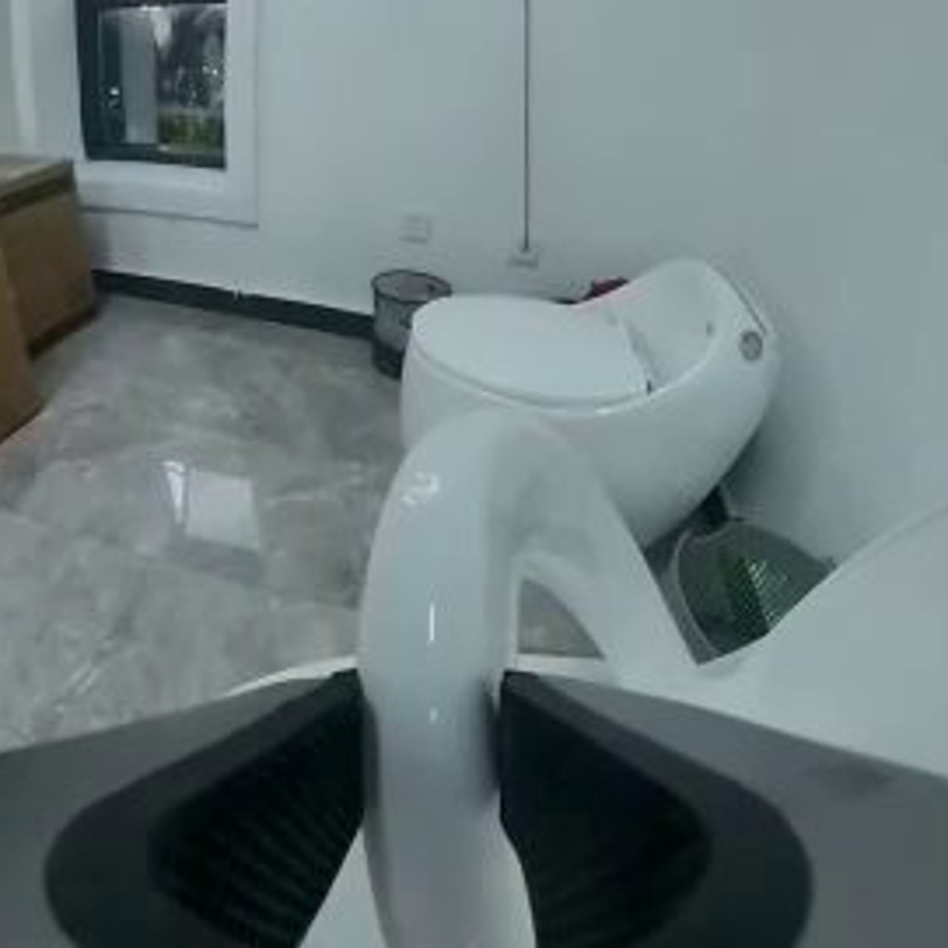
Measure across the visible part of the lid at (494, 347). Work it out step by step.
True span ≈ 40.6 cm
Endpoints: (415, 339), (637, 362)
Span in pixels = √((637 − 415)² + (362 − 339)²) = 223 px
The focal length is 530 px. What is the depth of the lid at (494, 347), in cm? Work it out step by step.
Depth = focal length × true span / span in pixels = 530 × 40.6 / 223 = 96.5 cm
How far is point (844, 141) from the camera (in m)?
0.870
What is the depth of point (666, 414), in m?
0.808
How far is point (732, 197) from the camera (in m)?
1.322
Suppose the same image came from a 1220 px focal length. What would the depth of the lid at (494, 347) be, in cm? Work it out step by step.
Depth = focal length × true span / span in pixels = 1220 × 40.6 / 223 = 222.1 cm
